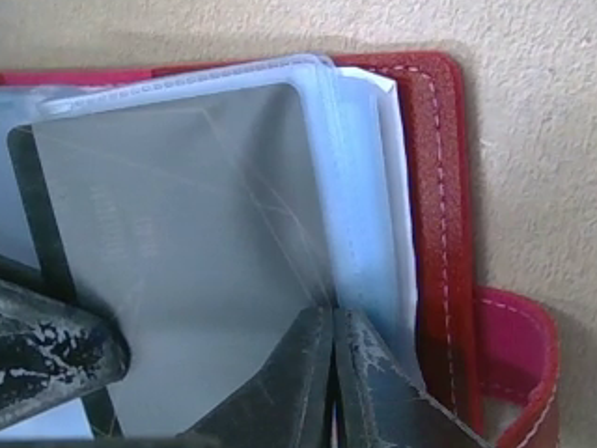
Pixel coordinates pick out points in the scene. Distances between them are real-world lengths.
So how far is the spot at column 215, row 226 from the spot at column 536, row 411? approx. 7 cm
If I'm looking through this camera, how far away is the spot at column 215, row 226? approx. 15 cm
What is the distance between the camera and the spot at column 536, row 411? approx. 13 cm
